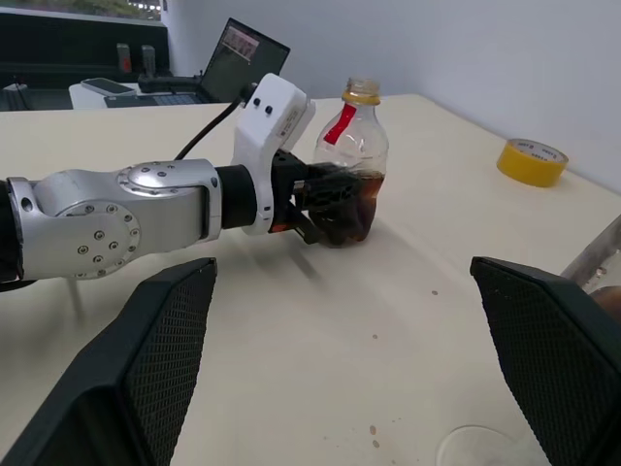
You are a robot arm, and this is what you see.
In this picture, how far from the camera is the little dark drink seen at (345, 218) in centimeters? Roughly is fine. Number only.
34

how far behind the surface at (601, 449), depth-wise, is the surface at (202, 85) in centimeters? Roughly is fine. Number only.
92

Farther one, the surface at (447, 442) or the surface at (320, 258)?
surface at (320, 258)

Is the surface at (433, 115) in front of the surface at (570, 172), as seen from the camera?
no

Based on this photo, what's the distance between the surface at (447, 442) and the little dark drink seen at (345, 218) in centimeters? Roughly is fine. Number only.
18

